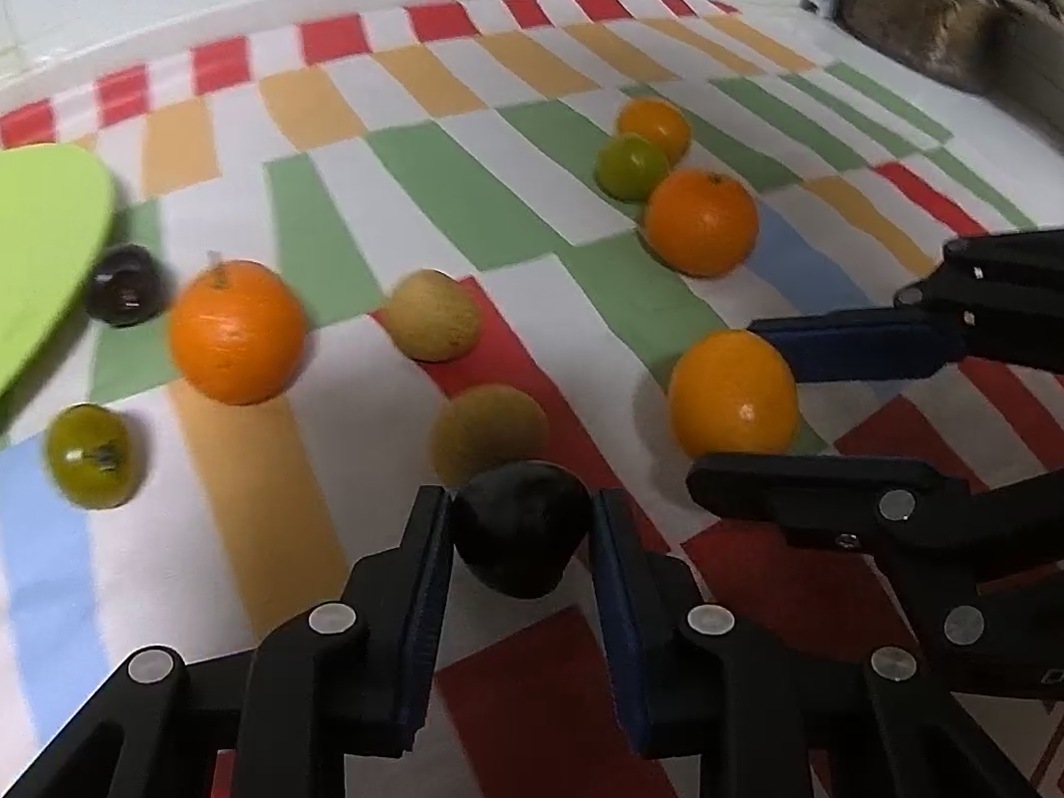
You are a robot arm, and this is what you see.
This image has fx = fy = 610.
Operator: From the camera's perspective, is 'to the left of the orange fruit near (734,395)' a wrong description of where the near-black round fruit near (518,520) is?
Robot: No.
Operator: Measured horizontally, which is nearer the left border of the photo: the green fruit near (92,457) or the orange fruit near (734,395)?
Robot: The green fruit.
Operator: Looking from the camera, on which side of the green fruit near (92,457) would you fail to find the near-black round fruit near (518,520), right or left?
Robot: Left.
